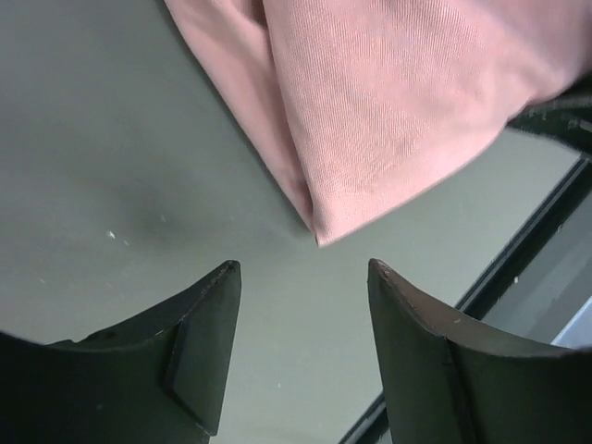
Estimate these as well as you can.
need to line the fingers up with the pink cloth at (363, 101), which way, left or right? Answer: right
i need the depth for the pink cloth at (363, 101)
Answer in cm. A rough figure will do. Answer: 13 cm
